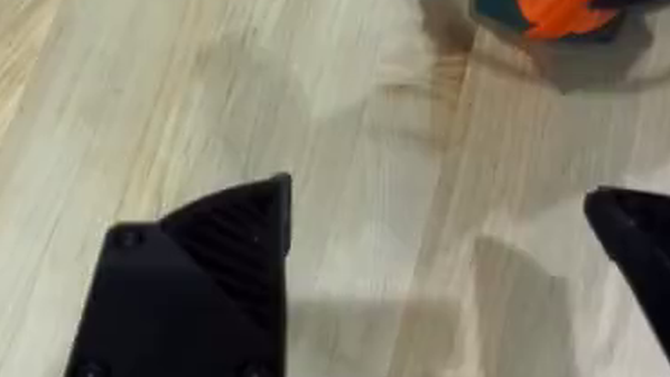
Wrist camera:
Find the distance between the point at <143, 316> and the camera.
130 mm
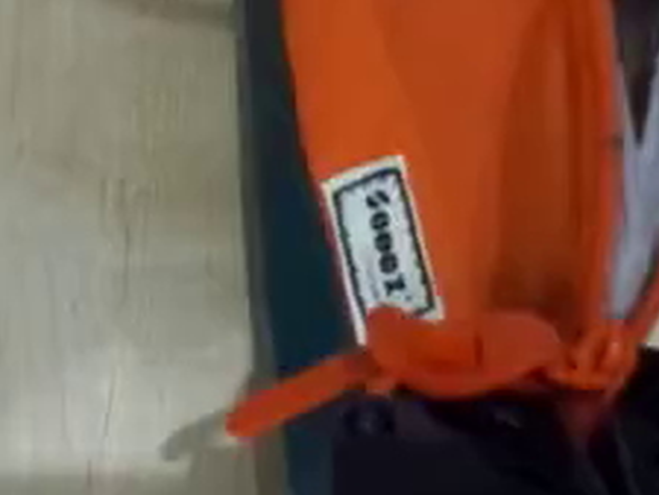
Find the distance between the point at <645, 109> and the camera.
192 mm
